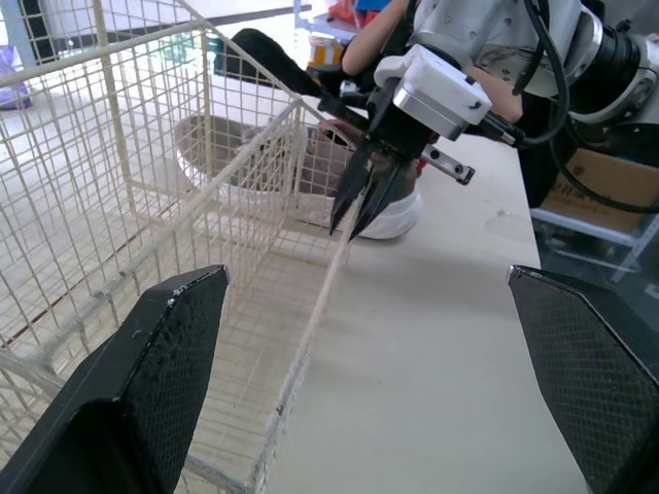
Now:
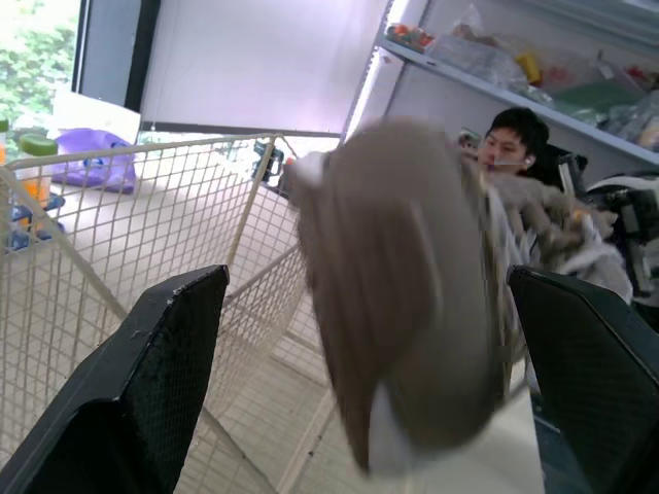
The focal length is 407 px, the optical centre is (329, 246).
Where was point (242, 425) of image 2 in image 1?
hidden
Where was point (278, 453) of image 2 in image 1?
hidden
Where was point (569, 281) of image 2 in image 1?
on the gripper
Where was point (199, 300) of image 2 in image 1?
on the gripper
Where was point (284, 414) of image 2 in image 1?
hidden
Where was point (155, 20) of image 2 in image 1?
out of view
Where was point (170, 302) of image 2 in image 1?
on the gripper
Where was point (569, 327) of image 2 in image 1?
on the gripper
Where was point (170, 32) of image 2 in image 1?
out of view
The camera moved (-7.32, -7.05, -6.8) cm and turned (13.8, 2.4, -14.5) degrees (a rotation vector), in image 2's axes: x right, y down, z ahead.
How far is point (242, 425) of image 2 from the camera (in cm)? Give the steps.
In image 1: hidden, so can't triangulate
Depth by eye: about 33.1 cm
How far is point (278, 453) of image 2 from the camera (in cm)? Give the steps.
In image 1: hidden, so can't triangulate
Depth by eye: about 32.1 cm
